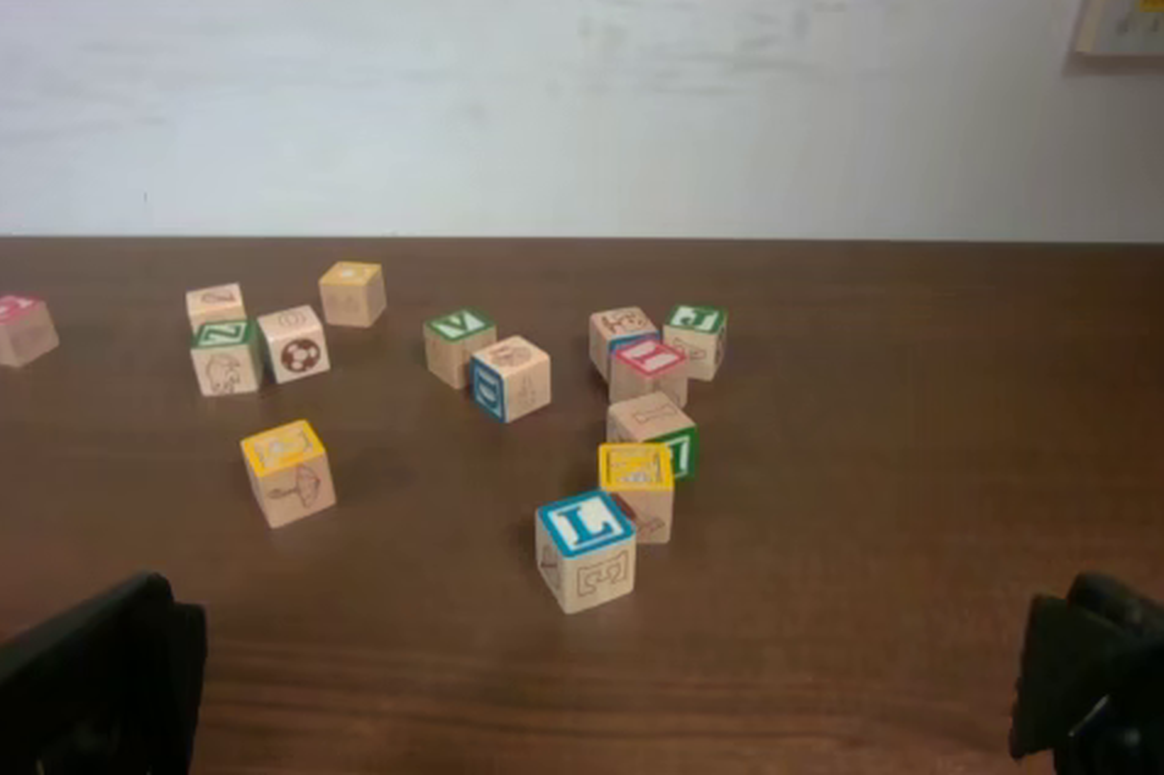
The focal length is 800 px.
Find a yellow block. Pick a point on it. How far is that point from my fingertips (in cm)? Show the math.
Where the fingertips would meet: at (568, 624), depth ≈ 9.5 cm
Yellow block: at (275, 448), depth ≈ 34.7 cm
Ahead = object depth - fingertip depth = 34.7 - 9.5 = 25.2 cm
Right of the fingertips ≈ -12.9 cm
Down from the fingertips ≈ 1.6 cm
Total distance = sqrt(ahead^2 + right^2 + down^2) = sqrt(25.2^2 + (-12.9)^2 + 1.6^2) = 28.4 cm
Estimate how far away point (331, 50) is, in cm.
56.1
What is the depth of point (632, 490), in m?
0.323
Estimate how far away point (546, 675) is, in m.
0.278
